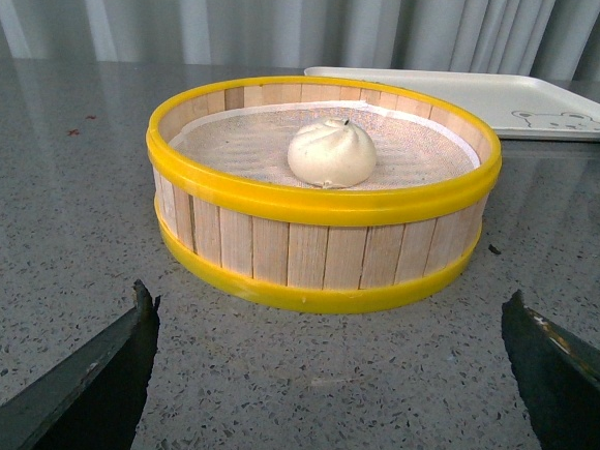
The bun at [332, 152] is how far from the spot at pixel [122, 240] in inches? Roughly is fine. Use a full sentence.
Between the spot at pixel [122, 240] and the bun at [332, 152], the distance is 6 inches.

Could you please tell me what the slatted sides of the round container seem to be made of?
Wood or bamboo

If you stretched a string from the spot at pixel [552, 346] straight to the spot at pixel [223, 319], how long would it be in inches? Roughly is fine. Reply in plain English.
Straight-line distance, the spot at pixel [552, 346] to the spot at pixel [223, 319]: 6 inches.

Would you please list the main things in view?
Basket, bun, white tray-like object, speckled countertop, gripper fingers

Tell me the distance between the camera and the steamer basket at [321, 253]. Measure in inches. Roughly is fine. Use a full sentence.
The steamer basket at [321, 253] is at a depth of 7 inches.

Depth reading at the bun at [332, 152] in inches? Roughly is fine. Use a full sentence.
The distance from the camera to the bun at [332, 152] comes out to 10 inches.

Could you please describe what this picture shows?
A pale bun sits inside a round, yellow-rimmed wooden basket on a speckled gray surface, with a white tray-like object behind it and dark gripper fingers at the lower edges.

